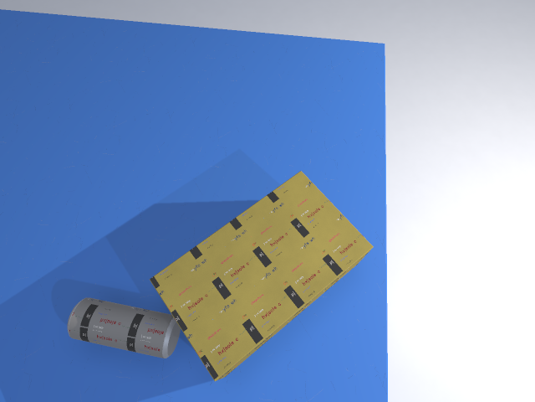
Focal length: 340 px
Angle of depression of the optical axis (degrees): 66
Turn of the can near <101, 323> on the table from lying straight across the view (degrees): 11
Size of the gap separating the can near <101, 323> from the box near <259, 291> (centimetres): 0.5
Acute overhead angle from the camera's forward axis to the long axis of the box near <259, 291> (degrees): 53
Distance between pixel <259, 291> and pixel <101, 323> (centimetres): 20.6
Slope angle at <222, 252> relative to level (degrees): 0
